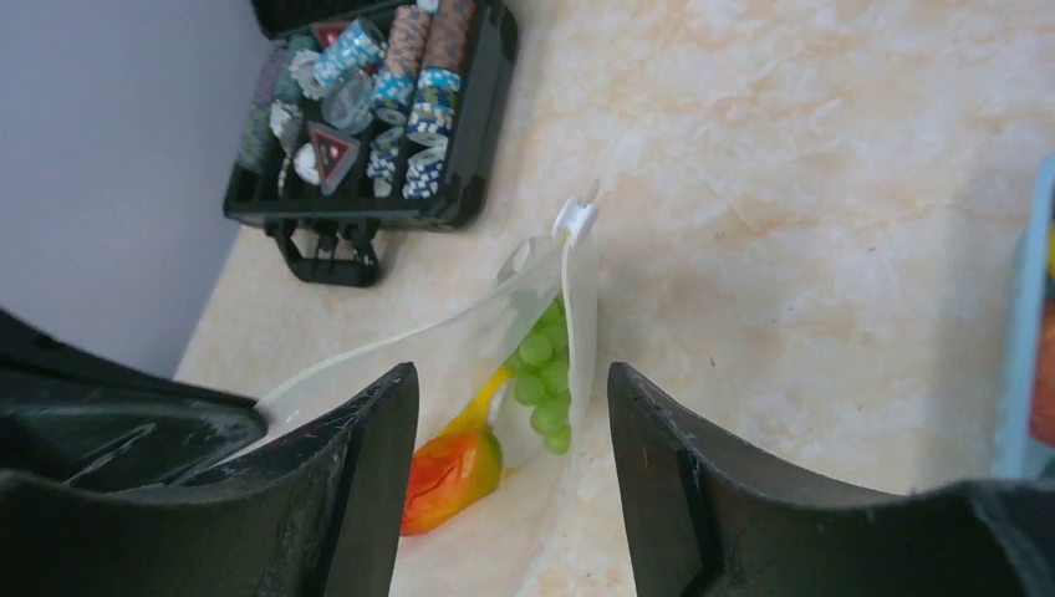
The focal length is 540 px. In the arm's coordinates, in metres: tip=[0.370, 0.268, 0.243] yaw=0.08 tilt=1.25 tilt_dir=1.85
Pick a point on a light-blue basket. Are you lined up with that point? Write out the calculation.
Light-blue basket: at (1023, 457)
Where the gripper would land, going straight down: (701, 437)
Offset right in the image ≈ 0.135 m
Offset up in the image ≈ -0.019 m
Image right, in the arm's axes = (cos(yaw), sin(yaw)) = (cos(0.08), sin(0.08)) = (0.997, 0.080)
Image up, in the arm's axes = (-sin(yaw), cos(yaw)) = (-0.080, 0.997)
Move = offset right × image right + offset up × image up = 0.135 × (0.997, 0.080) + (-0.019) × (-0.080, 0.997) = (0.136, -0.008) m
New position = tip + move = (0.370, 0.268) + (0.136, -0.008) = (0.506, 0.260) m
Distance to move = √(0.136² + (-0.008)²) = 0.136 m
Lined up (within 0.02 m)? 0.136 ≥ 0.02, so no
